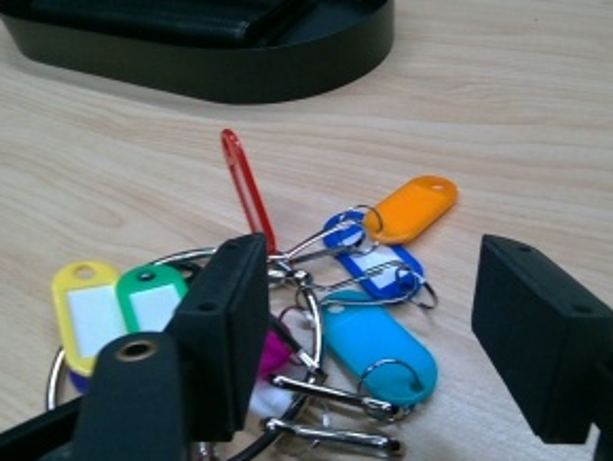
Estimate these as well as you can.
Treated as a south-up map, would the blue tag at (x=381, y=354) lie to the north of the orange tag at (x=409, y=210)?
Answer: yes
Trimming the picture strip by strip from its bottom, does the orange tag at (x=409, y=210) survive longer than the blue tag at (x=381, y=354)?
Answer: yes
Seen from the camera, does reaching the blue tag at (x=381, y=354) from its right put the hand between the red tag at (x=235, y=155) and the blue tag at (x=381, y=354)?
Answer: no
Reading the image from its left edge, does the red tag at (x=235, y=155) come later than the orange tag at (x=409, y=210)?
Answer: no
